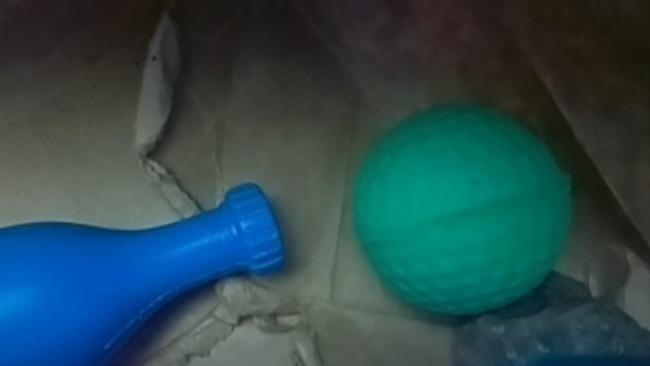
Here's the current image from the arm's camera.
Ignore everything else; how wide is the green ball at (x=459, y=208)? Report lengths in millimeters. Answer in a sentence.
The estimated width of the green ball at (x=459, y=208) is 40 millimeters.
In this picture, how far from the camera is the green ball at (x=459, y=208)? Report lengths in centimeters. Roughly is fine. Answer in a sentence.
Looking through the camera, the green ball at (x=459, y=208) is about 10 centimeters away.
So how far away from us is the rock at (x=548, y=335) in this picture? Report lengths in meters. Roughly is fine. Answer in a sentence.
In camera coordinates, the rock at (x=548, y=335) has a depth of 0.10 meters.
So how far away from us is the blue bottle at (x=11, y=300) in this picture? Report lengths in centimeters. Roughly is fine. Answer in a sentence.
Relative to the camera, the blue bottle at (x=11, y=300) sits at a depth of 10 centimeters.
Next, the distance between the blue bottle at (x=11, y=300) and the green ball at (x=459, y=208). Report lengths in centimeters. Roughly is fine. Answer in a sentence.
A straight line from the blue bottle at (x=11, y=300) to the green ball at (x=459, y=208) would be 8 centimeters long.
